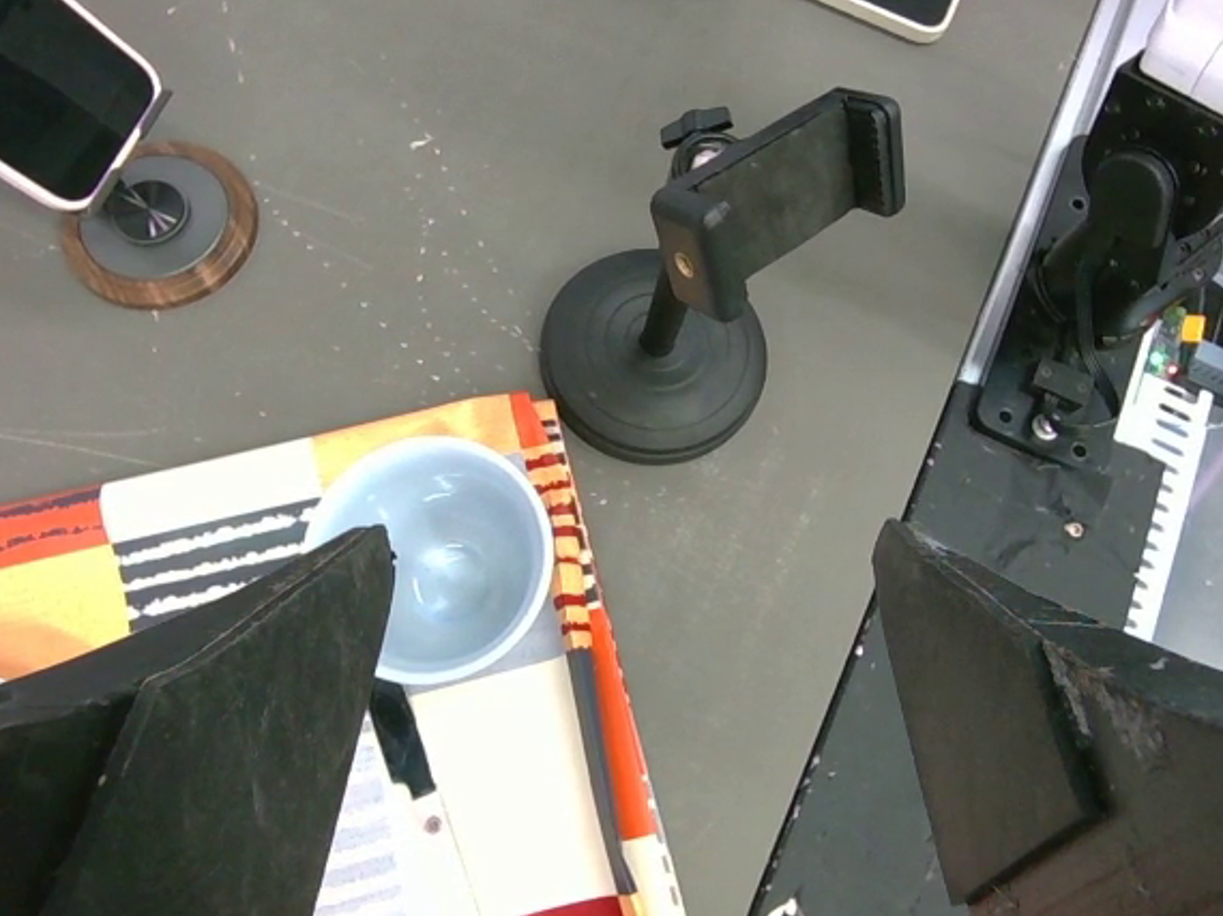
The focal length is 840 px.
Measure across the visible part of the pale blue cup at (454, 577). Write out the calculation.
Physical size: about 8.4 cm
Endpoints: (383, 449), (499, 657)
Size in pixels = sqrt((499 - 383)^2 + (657 - 449)^2) = 238 px
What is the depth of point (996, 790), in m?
0.099
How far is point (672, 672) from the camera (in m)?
0.379
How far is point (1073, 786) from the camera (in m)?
0.081
